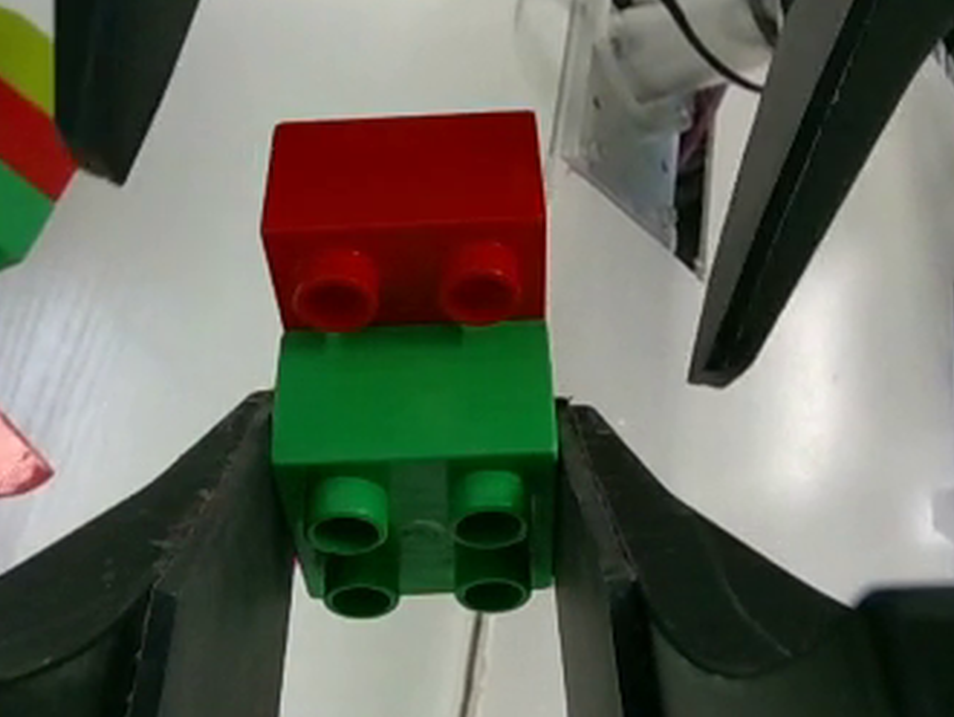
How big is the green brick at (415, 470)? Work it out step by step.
Physical size ~ 3.0 cm
Edge pixels: (276, 477), (553, 464)
Size in pixels = sqrt((553 - 276)**2 + (477 - 464)**2) = 277 px
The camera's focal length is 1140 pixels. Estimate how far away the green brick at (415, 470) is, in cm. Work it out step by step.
Depth = focal length * physical size / size in pixels = 1140 * 3.0 / 277 = 12.3 cm
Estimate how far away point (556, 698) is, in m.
0.442
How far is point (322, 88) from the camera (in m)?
0.415
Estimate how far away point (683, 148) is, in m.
0.609
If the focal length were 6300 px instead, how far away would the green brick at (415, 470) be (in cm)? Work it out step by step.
Depth = focal length * physical size / size in pixels = 6300 * 3.0 / 277 = 68.2 cm
